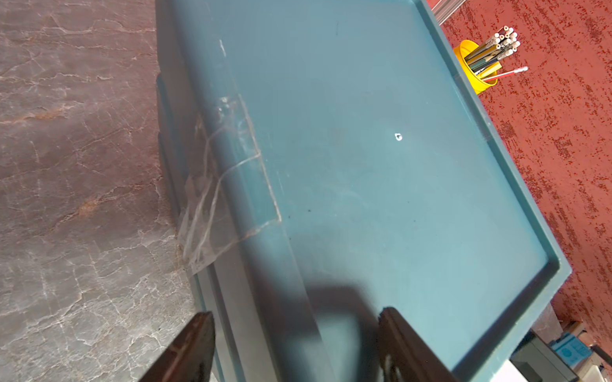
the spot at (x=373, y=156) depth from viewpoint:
12.8 centimetres.
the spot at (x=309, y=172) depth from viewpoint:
10.8 centimetres.
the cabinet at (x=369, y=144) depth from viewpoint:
12.9 centimetres.
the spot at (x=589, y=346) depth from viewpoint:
56.1 centimetres.
